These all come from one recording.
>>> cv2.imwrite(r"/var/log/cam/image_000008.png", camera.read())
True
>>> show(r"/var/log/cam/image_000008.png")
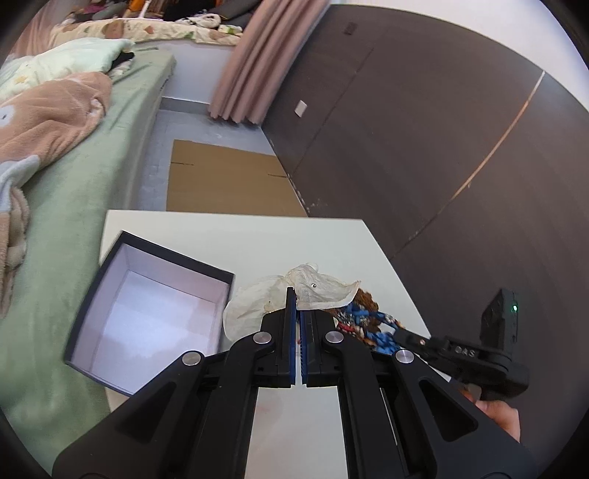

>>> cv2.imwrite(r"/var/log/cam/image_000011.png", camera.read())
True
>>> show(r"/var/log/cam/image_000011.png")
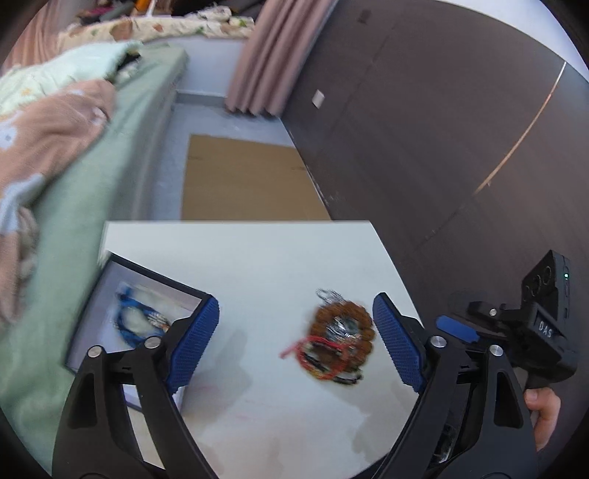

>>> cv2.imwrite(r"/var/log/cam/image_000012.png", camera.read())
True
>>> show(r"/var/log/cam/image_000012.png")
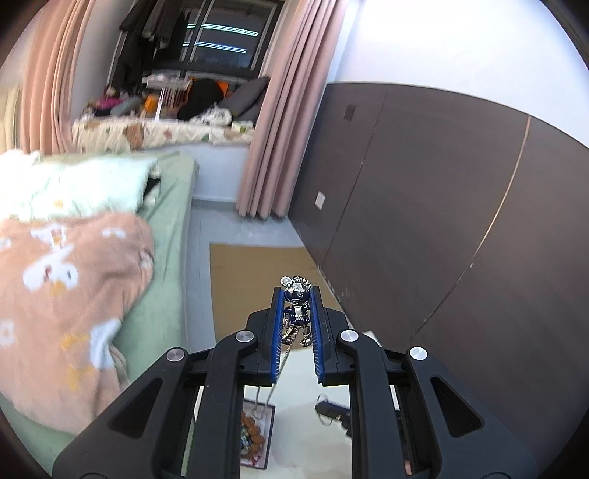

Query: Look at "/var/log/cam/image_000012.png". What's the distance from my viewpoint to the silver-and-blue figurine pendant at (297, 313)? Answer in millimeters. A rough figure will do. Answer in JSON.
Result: {"answer_mm": 115}
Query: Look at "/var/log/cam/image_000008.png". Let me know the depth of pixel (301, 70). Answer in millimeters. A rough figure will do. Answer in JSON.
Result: {"answer_mm": 1241}
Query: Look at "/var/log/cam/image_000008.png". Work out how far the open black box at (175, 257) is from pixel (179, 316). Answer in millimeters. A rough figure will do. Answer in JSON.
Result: {"answer_mm": 59}
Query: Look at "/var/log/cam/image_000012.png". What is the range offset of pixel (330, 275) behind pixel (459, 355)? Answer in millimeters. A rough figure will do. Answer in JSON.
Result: {"answer_mm": 799}
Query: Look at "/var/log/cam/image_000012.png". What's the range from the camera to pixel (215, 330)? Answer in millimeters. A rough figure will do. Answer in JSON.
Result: {"answer_mm": 894}
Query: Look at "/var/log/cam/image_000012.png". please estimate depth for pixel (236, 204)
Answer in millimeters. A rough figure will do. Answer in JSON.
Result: {"answer_mm": 1805}
